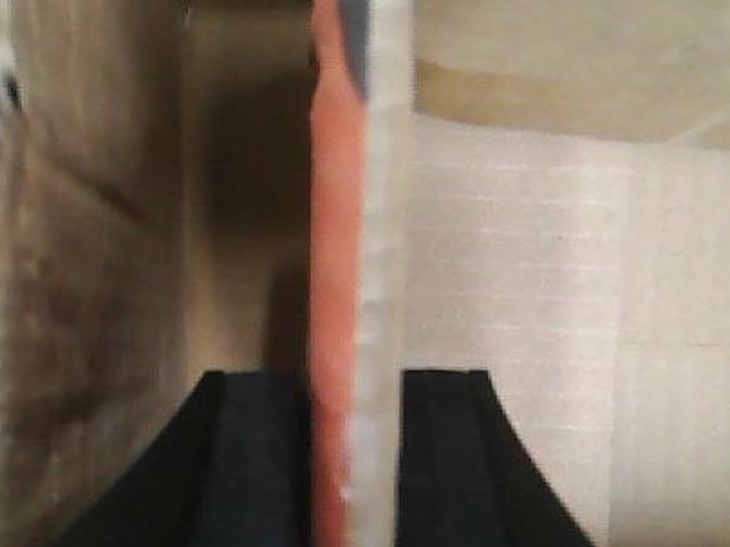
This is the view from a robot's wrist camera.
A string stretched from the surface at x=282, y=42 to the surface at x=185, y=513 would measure 8.5 inches.
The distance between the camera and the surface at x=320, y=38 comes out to 4.1 inches.
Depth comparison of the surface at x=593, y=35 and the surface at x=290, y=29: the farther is the surface at x=290, y=29.
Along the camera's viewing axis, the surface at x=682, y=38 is 5.3 inches out.
